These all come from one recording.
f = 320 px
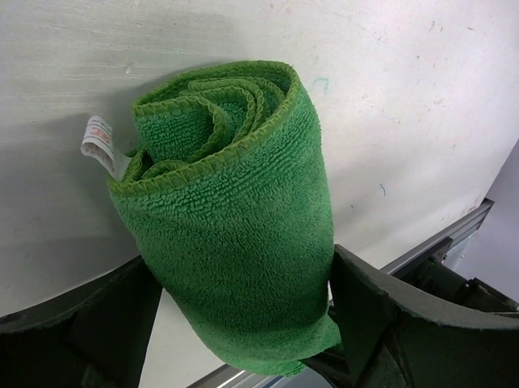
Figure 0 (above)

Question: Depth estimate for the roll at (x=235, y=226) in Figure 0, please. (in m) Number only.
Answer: 0.087

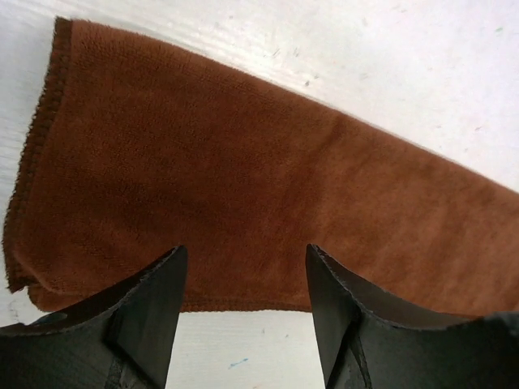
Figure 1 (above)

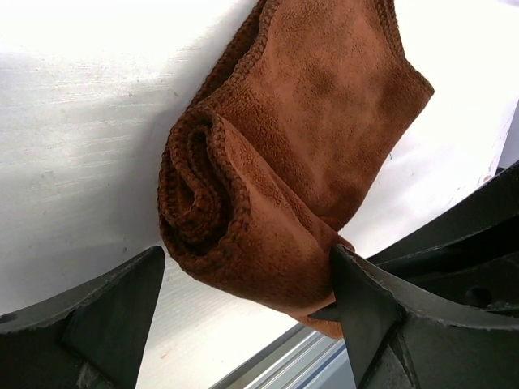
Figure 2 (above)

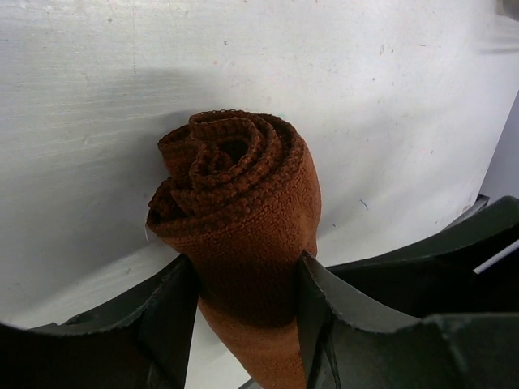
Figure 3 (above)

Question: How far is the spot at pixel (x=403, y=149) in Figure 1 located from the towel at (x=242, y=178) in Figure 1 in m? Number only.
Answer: 0.114

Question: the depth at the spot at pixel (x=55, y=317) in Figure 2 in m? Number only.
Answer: 0.071

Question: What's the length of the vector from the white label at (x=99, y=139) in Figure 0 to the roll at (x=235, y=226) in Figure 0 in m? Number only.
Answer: 0.050

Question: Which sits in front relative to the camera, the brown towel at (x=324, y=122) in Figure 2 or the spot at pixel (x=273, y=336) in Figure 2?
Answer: brown towel at (x=324, y=122) in Figure 2

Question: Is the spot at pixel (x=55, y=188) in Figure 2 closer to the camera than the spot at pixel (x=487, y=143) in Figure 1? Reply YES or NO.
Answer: YES.

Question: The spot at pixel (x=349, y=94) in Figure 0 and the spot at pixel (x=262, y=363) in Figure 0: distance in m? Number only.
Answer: 0.154

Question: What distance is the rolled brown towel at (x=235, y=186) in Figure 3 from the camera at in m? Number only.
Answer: 0.109

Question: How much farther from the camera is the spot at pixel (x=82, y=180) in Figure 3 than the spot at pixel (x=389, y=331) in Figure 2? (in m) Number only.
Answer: 0.042

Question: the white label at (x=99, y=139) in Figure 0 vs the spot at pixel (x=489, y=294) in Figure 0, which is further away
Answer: spot at pixel (x=489, y=294) in Figure 0

